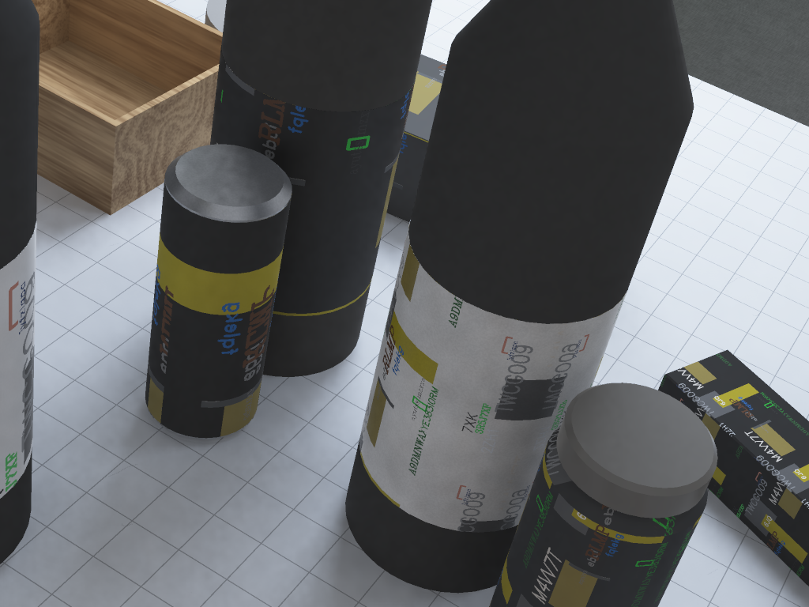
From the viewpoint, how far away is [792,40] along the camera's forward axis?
3.08m

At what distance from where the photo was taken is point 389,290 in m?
0.74

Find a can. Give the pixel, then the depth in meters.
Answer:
(215, 288), 0.568 meters

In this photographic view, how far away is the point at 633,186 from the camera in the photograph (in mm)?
460

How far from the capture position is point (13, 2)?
1.373 ft

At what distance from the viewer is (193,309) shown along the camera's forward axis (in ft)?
1.89

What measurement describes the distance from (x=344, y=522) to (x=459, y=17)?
20.16 inches

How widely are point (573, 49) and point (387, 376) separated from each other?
167mm

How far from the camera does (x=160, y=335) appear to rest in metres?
0.60

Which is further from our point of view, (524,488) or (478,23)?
(524,488)

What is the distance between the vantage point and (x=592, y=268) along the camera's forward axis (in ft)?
1.57

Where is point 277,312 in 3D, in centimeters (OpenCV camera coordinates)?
(-6.0, 0.4, 64.6)

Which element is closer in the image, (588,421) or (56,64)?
(588,421)

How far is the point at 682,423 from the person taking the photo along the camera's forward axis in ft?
1.58

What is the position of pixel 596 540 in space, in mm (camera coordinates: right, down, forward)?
(66, 82, 469)

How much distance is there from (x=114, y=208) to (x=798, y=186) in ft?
1.49

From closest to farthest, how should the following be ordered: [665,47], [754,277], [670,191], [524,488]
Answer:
[665,47] → [524,488] → [754,277] → [670,191]

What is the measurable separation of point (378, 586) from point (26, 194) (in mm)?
233
